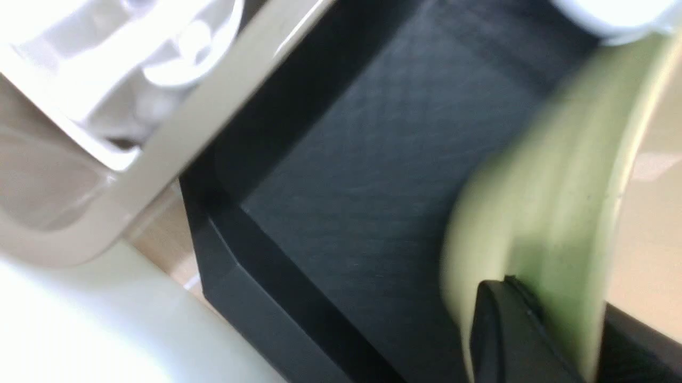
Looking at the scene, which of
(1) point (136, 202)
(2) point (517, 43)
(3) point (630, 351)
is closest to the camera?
(3) point (630, 351)

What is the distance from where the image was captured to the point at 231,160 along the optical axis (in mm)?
246

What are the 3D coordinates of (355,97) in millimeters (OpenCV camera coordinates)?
(6, -49, 235)

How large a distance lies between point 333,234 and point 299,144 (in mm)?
50

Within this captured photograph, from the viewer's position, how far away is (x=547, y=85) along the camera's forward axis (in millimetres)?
224

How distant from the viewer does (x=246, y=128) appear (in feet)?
0.79

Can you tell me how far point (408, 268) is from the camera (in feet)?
0.82

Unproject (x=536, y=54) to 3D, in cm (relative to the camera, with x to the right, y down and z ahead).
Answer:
(8.9, -6.6, 22.3)

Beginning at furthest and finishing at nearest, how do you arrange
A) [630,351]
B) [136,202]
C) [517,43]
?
[517,43], [136,202], [630,351]

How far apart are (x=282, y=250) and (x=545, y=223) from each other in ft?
0.54

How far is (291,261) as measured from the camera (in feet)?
0.83

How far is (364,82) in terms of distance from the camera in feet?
0.77

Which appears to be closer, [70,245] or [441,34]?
[70,245]

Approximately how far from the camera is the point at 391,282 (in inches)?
9.88

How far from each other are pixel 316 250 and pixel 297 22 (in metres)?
0.13

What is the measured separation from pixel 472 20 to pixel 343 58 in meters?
0.06

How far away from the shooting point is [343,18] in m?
0.23

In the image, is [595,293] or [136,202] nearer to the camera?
[595,293]

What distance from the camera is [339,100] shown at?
0.24 metres

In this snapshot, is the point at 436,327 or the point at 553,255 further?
the point at 436,327

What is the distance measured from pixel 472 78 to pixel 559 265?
14.6 centimetres

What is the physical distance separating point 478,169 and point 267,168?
0.345ft

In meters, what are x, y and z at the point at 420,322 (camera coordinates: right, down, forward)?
(0.040, 0.066, 0.253)
